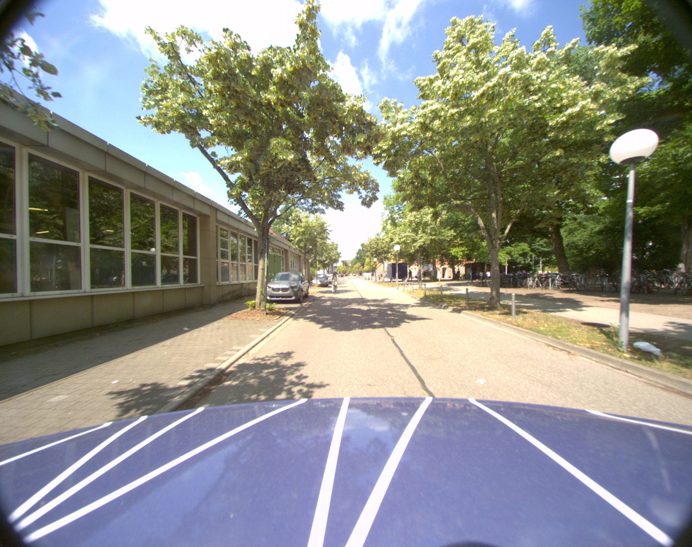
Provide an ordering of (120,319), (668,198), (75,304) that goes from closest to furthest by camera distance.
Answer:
(75,304) < (120,319) < (668,198)

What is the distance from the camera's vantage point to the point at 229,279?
13636 millimetres

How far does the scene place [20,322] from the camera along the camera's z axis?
15.8ft

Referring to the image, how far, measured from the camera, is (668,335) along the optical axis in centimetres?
583

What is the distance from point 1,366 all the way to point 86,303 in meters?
1.87

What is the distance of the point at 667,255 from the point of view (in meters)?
21.1

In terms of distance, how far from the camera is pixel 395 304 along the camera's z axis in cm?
1316

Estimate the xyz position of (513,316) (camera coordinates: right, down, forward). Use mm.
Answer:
(5739, 1369, 8382)

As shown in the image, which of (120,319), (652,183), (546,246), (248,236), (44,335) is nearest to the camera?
(44,335)

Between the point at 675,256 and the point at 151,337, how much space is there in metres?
39.4

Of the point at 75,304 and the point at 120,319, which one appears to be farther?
the point at 120,319

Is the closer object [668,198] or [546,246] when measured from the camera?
[668,198]

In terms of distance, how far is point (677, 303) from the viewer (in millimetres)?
9967

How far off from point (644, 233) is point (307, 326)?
105 feet

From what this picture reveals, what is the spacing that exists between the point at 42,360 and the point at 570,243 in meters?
36.2

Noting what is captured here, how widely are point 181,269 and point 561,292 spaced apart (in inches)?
846

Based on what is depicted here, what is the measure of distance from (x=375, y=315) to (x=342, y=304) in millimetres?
3471

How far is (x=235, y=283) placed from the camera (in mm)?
14429

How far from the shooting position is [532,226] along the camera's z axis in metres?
17.9

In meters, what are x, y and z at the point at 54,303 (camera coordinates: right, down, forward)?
(-6.46, 0.60, 5.36)

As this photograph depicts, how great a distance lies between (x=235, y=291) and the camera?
46.1ft

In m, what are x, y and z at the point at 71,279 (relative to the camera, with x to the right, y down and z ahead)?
(-6.61, 0.07, 5.82)

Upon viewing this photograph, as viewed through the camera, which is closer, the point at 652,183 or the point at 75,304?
the point at 75,304
